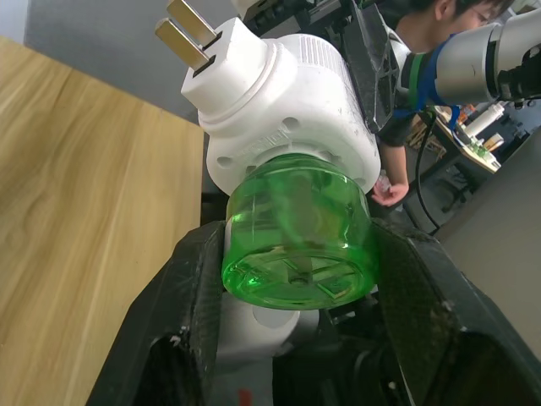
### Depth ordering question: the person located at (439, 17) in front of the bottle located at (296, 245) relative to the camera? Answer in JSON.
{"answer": false}

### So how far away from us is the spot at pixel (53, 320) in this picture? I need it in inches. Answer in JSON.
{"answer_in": 10.8}

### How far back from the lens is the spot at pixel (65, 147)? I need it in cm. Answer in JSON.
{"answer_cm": 38.3}

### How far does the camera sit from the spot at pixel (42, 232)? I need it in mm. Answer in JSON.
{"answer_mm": 311}

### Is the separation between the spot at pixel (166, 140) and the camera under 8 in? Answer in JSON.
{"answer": false}

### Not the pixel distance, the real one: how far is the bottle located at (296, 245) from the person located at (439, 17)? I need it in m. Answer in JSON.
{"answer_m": 1.001}

